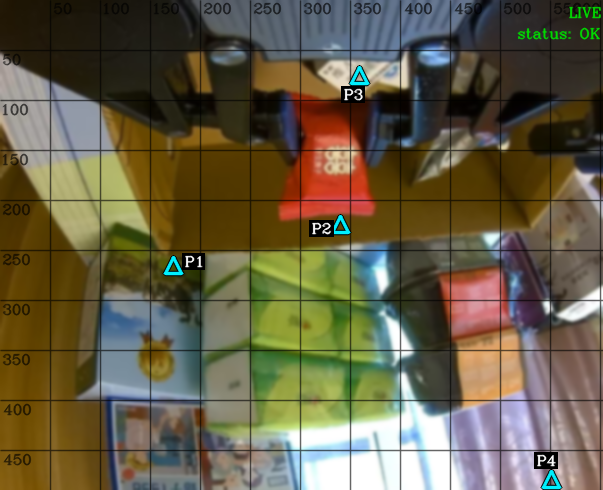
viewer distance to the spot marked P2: 28 centimetres
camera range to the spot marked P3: 23 centimetres
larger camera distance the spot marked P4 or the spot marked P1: the spot marked P4
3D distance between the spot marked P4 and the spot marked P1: 159 centimetres
